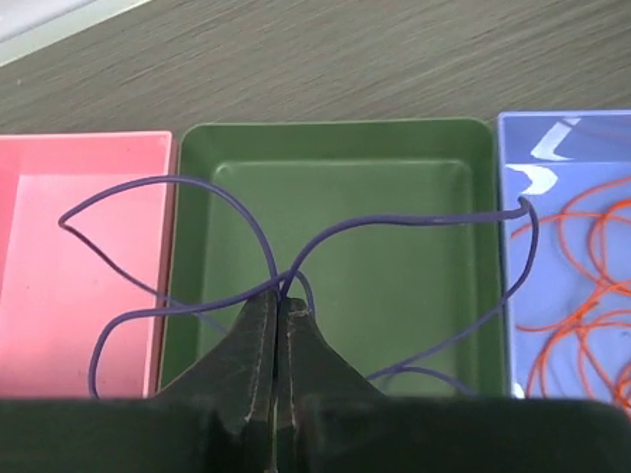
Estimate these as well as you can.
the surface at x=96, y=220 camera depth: 38 cm
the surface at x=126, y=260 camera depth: 38 cm
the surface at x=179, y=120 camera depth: 40 cm
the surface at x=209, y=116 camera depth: 40 cm
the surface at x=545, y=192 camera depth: 35 cm
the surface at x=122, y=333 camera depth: 36 cm
